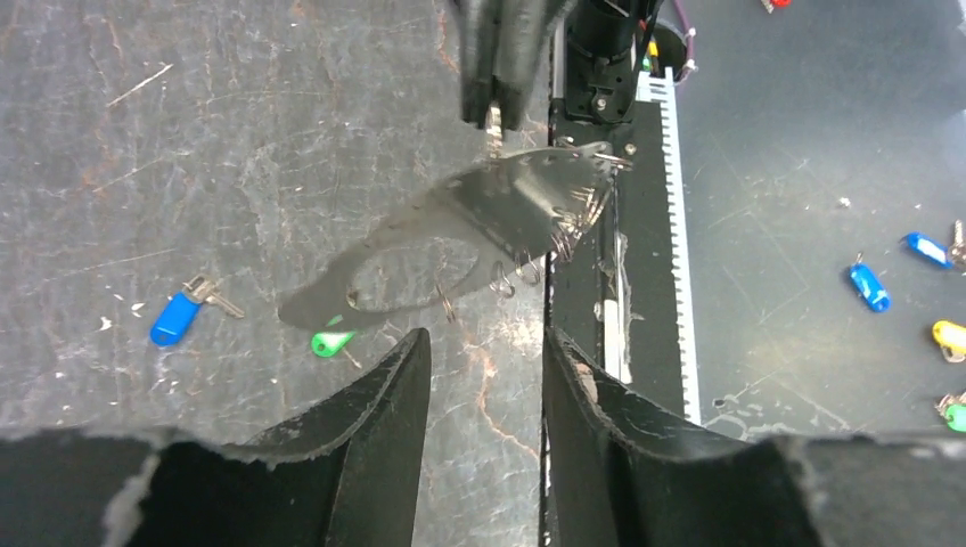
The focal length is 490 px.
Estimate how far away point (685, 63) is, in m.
0.53
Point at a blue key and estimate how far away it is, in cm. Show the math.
Position in the image: (175, 319)
Edges: (159, 344), (189, 299)
Size in the image = √((189 - 159)² + (344 - 299)²) = 54 px
Physical size ≈ 4.0 cm
Depth = focal length · physical size / size in the image = 490 · 4.0 / 54 = 36.3 cm
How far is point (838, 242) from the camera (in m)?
0.47
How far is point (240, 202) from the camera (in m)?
0.43
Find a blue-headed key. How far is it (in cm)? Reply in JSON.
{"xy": [199, 293], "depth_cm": 39.7}
